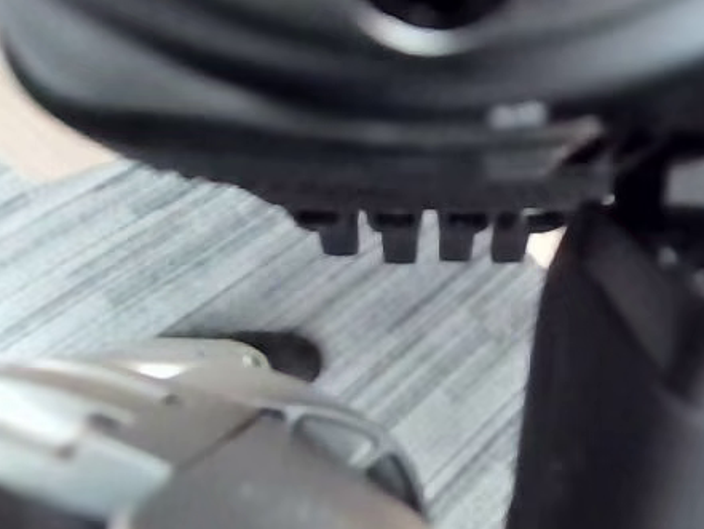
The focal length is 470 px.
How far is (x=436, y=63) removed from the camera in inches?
1.83

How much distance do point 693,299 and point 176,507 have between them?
3.42 inches

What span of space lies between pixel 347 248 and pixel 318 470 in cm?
5.8

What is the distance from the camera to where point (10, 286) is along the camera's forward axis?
577 millimetres

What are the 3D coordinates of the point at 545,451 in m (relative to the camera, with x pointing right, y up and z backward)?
(0.025, -0.025, -0.059)

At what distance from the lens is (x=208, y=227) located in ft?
1.957

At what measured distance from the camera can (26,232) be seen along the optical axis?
593 mm

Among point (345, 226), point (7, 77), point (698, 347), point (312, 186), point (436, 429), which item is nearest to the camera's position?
point (698, 347)

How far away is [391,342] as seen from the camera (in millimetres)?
560

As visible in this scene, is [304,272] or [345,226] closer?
[345,226]

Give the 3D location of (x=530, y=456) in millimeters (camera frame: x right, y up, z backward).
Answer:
(25, -27, -64)

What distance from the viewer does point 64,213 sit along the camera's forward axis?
0.600m

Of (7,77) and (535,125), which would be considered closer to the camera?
(535,125)

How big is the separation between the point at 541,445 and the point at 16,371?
14.6 cm

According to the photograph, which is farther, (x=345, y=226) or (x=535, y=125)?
(x=345, y=226)

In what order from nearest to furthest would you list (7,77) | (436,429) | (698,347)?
(698,347), (7,77), (436,429)

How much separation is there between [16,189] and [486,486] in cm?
62.9

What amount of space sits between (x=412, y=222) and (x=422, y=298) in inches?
18.58

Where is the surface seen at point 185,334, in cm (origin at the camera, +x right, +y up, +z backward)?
(-18.0, -7.9, -56.4)

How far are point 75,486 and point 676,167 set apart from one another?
0.105 metres

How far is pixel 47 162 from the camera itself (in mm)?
549

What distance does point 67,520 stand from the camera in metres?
0.084

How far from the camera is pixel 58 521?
0.271ft
